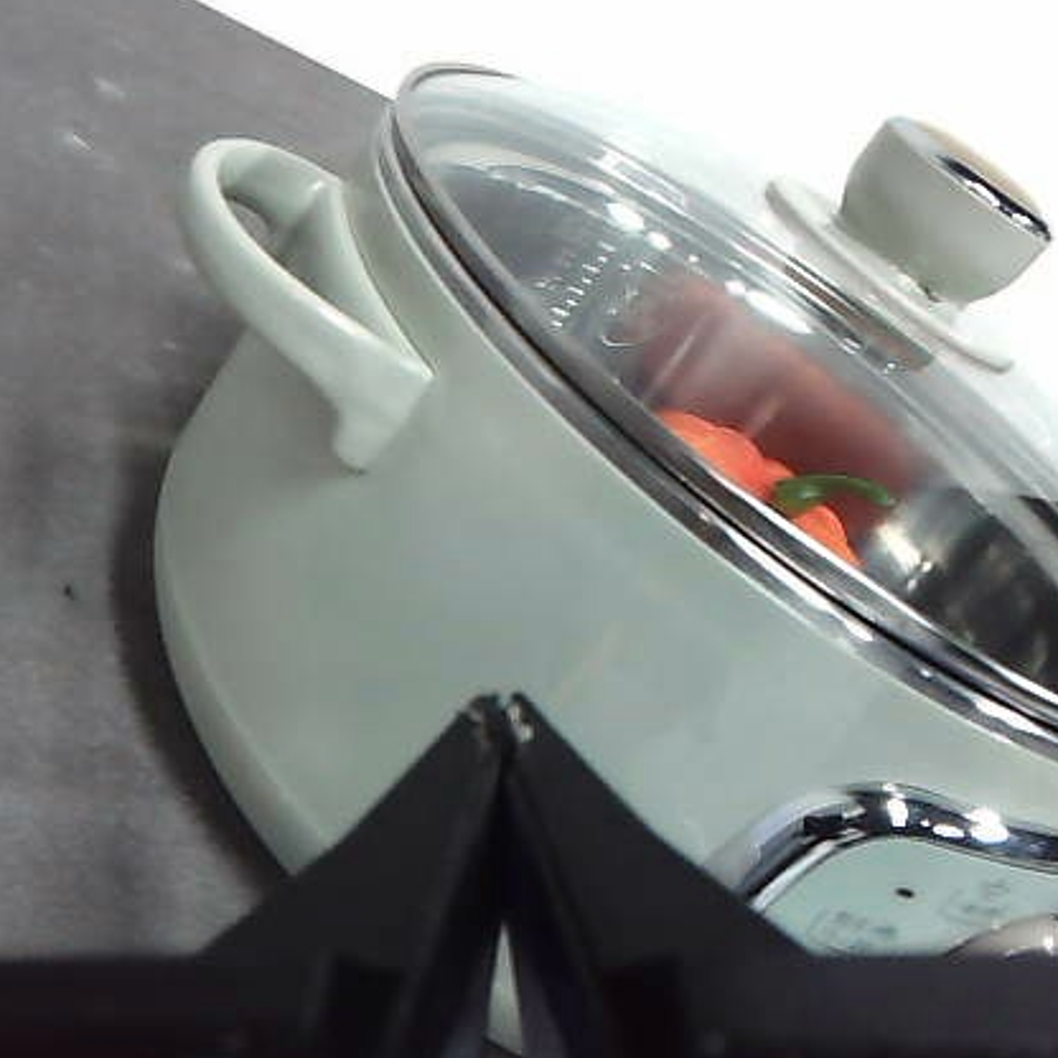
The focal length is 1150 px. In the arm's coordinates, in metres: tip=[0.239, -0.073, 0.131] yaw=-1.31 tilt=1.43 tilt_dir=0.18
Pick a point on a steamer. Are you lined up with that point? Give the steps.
Steamer: at (481, 578)
Where the gripper would land if lowered vertically: below the image
Offset right in the image ~ 0.009 m
Offset up in the image ~ 0.064 m
Image right, in the arm's axes = (cos(yaw), sin(yaw)) = (cos(-1.31), sin(-1.31)) = (0.258, -0.966)
Image up, in the arm's axes = (-sin(yaw), cos(yaw)) = (0.966, 0.258)
Move = offset right * image right + offset up * image up = 0.009 * (0.258, -0.966) + 0.064 * (0.966, 0.258) = (0.064, 0.008) m
Goal = tip + move = (0.239, -0.073) + (0.064, 0.008) = (0.303, -0.065) m
Length of the move = sqrt(0.064**2 + 0.008**2) = 0.064 m
Lined up (within 0.02 m)? 0.064 >= 0.02, so no
